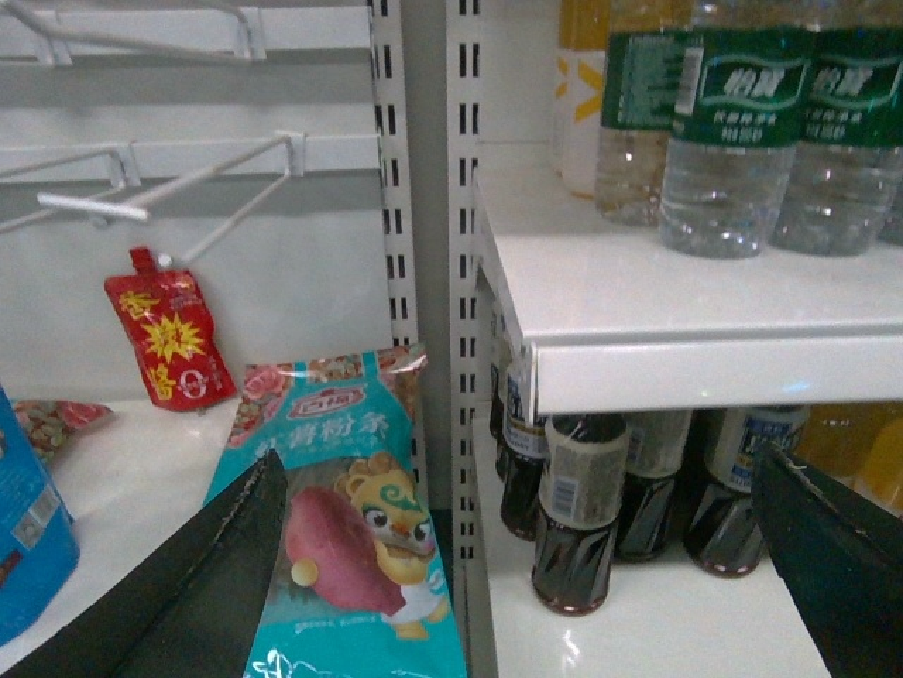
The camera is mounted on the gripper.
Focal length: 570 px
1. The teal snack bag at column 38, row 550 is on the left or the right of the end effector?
For the teal snack bag at column 38, row 550, it's left.
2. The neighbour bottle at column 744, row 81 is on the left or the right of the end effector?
For the neighbour bottle at column 744, row 81, it's right.
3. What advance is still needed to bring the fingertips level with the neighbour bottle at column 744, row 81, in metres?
It's 0.234 metres.
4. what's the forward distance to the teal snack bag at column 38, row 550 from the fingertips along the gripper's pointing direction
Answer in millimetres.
Something like 197 millimetres.
